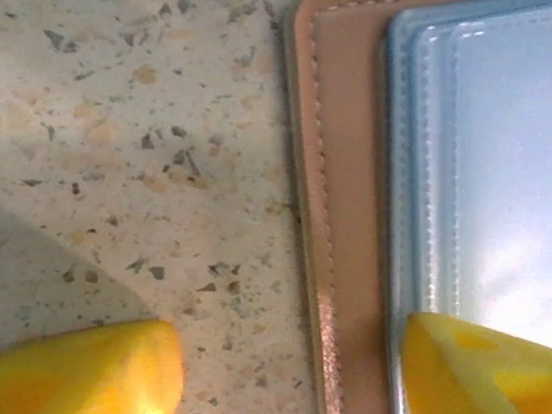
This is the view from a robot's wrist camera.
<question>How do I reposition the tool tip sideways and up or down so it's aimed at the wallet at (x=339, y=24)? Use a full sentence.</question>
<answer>Centering the claw on the wallet at (x=339, y=24) means moving it 0.3 inches right and 2.0 inches up.</answer>
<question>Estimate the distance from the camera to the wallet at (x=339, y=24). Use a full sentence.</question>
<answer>From the viewpoint of this photo, the wallet at (x=339, y=24) is 3.2 inches away.</answer>
